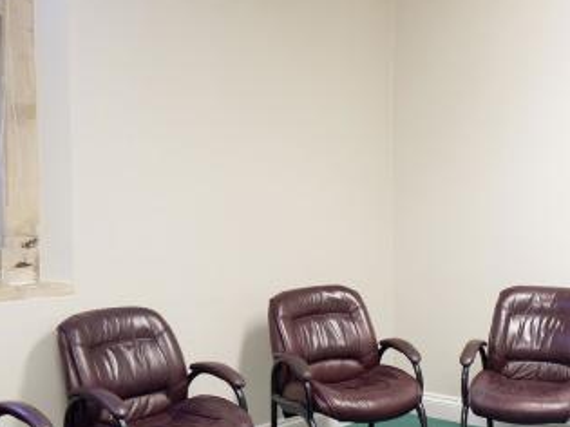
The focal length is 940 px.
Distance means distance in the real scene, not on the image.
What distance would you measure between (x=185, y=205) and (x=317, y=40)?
1.27 m

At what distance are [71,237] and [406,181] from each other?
219 cm

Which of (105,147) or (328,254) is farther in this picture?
(328,254)

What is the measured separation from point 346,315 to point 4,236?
1.67m

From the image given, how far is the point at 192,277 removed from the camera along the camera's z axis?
4.64m

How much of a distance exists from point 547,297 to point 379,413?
114 centimetres

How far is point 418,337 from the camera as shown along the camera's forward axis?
561 cm

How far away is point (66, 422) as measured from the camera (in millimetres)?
3967

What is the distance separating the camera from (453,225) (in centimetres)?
542

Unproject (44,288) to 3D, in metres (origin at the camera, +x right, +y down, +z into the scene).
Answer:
(-0.98, 0.32, 4.15)

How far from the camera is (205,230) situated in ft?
15.4

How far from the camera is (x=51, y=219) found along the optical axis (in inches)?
168

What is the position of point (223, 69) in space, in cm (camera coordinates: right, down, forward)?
(-28, -70, 472)

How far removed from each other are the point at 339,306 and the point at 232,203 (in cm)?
75

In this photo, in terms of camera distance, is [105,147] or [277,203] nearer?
[105,147]

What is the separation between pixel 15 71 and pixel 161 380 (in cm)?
143

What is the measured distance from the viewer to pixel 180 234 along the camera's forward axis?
15.0 ft

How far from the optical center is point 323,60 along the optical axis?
5.25 m

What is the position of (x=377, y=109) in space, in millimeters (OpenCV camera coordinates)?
(554, -621, 5625)

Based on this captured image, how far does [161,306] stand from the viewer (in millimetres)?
4518
